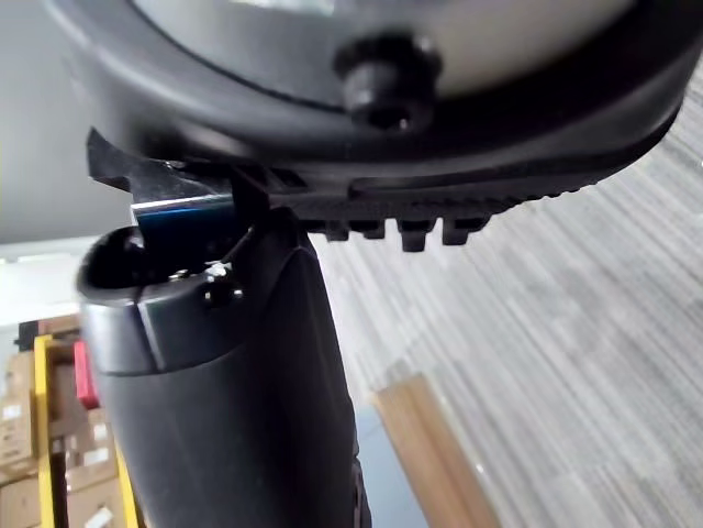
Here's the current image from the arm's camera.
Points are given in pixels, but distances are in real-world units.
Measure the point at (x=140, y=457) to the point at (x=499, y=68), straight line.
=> About 8.5 cm, straight-line.
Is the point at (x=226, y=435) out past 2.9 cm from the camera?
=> yep
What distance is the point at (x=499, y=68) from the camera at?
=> 4.8 cm from the camera.
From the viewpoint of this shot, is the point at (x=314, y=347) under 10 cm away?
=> yep
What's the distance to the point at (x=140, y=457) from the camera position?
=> It's roughly 5.6 cm from the lens.
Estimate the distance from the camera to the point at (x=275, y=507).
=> About 6.2 cm from the camera.
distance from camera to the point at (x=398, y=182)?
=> The point at (x=398, y=182) sits about 6.5 cm away.
